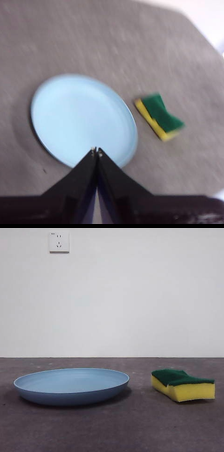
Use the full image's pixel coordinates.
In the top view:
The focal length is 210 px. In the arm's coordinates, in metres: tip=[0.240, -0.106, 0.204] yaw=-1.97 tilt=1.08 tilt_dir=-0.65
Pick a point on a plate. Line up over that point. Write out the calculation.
Plate: at (83, 118)
Going straight down, the gripper lands at: (32, 221)
Error right in the picture ≈ 0.061 m
Error up in the picture ≈ 0.179 m
Picture right, in the arm's axes = (cos(yaw), sin(yaw)) = (cos(-1.97), sin(-1.97)) = (-0.389, -0.921)
Picture up, in the arm's axes = (-sin(yaw), cos(yaw)) = (0.921, -0.389)
Move = error right × picture right + error up × picture up = 0.061 × (-0.389, -0.921) + 0.179 × (0.921, -0.389) = (0.141, -0.126) m
Target = tip + move = (0.240, -0.106) + (0.141, -0.126) = (0.381, -0.232) m
Distance to move = √(0.141² + (-0.126)²) = 0.189 m
Already lined up (within 0.02 m)? 0.189 ≥ 0.02, so no
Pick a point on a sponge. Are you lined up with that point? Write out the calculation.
Sponge: at (160, 116)
Going straight down, the gripper lands at: (32, 221)
Error right in the picture ≈ 0.224 m
Error up in the picture ≈ 0.212 m
Picture right, in the arm's axes = (cos(yaw), sin(yaw)) = (cos(-1.97), sin(-1.97)) = (-0.389, -0.921)
Picture up, in the arm's axes = (-sin(yaw), cos(yaw)) = (0.921, -0.389)
Move = error right × picture right + error up × picture up = 0.224 × (-0.389, -0.921) + 0.212 × (0.921, -0.389) = (0.108, -0.289) m
Target = tip + move = (0.240, -0.106) + (0.108, -0.289) = (0.348, -0.395) m
Distance to move = √(0.108² + (-0.289)²) = 0.309 m
Lined up (within 0.02 m)? 0.309 ≥ 0.02, so no
